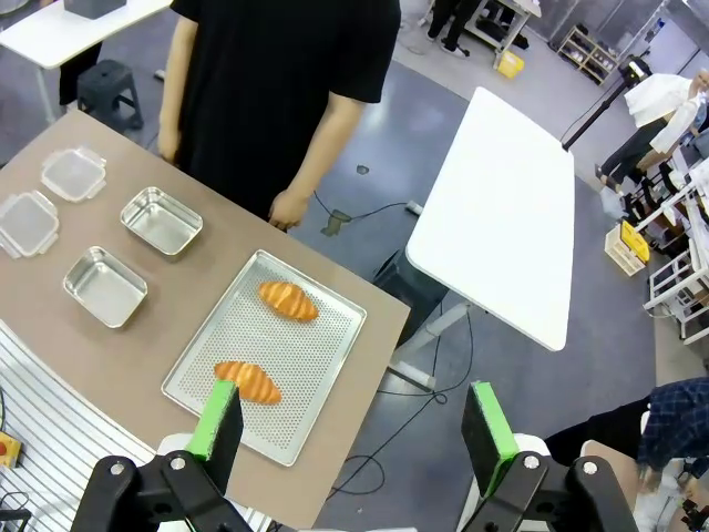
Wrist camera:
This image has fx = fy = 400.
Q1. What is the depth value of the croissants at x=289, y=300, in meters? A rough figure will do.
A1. 0.87 m.

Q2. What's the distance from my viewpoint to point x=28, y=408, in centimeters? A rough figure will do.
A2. 60 cm.

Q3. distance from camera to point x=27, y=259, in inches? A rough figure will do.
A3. 29 in.

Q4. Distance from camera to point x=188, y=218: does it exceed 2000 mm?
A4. Nope.

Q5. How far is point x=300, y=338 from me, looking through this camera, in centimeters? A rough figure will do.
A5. 88 cm.

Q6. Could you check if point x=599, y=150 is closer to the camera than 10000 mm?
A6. Yep.

